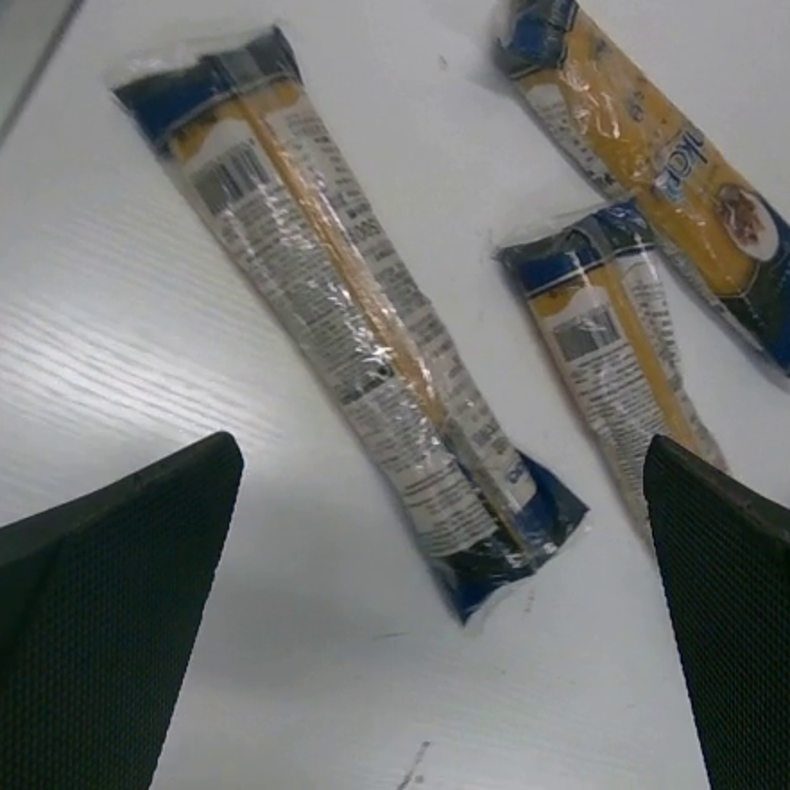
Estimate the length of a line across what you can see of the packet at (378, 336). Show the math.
True size ≈ 27.2 cm
Opposite edges: (188, 47), (532, 570)
Size in the image = √((532 − 188)² + (570 − 47)²) = 626 px
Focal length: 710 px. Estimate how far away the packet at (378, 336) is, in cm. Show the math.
Depth = focal length × true size / size in the image = 710 × 27.2 / 626 = 30.8 cm
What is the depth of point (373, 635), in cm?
32.6
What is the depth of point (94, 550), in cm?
9.2
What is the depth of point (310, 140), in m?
0.302
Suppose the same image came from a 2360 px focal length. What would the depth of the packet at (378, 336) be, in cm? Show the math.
Depth = focal length × true size / size in the image = 2360 × 27.2 / 626 = 102.5 cm
